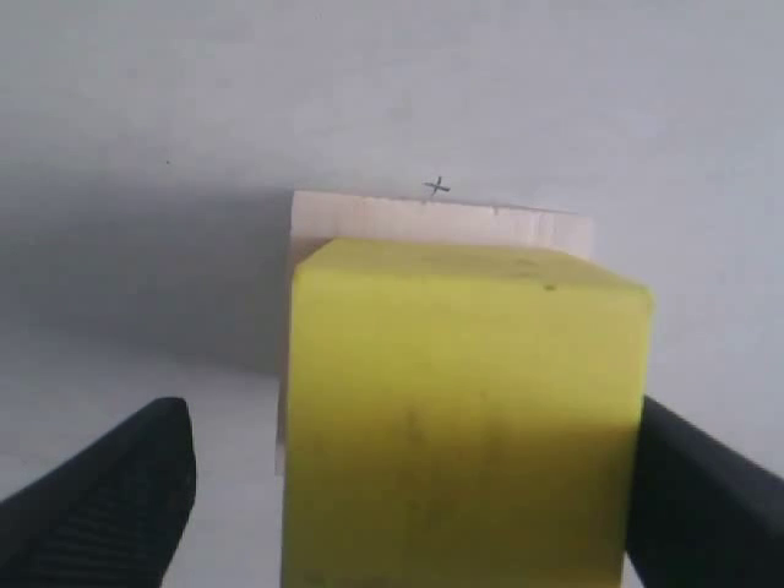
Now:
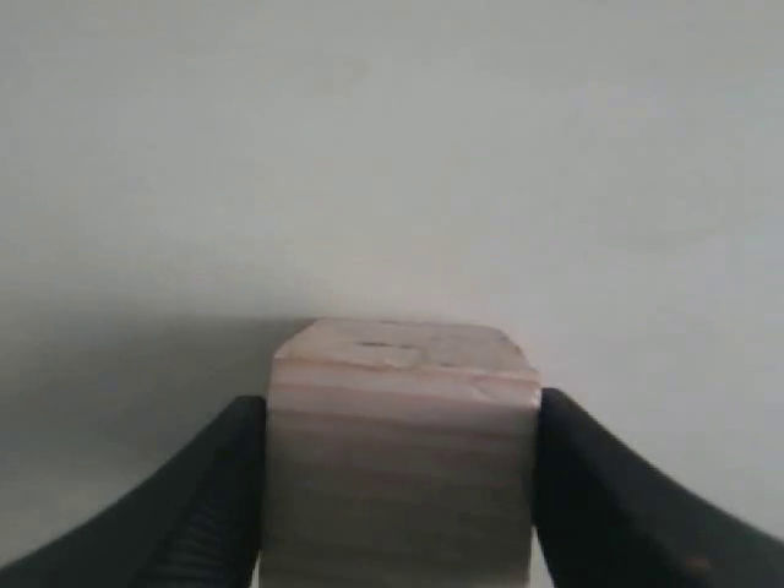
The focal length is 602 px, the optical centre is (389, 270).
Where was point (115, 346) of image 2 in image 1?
out of view
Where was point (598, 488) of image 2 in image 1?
on the gripper
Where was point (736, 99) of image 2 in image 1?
out of view
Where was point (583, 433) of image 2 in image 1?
on the gripper
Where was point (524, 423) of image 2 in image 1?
moved
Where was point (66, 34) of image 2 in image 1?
out of view
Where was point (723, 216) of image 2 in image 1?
out of view
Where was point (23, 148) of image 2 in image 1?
out of view
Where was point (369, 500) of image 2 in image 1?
out of view
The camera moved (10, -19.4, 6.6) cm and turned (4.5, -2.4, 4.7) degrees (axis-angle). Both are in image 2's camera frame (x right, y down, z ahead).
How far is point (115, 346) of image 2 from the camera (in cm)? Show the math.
In image 1: out of view, so can't triangulate
Depth by eye ≈ 16.1 cm
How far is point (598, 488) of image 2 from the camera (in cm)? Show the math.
In image 1: it moves with the camera, so can't triangulate
Depth by eye ≈ 8.7 cm
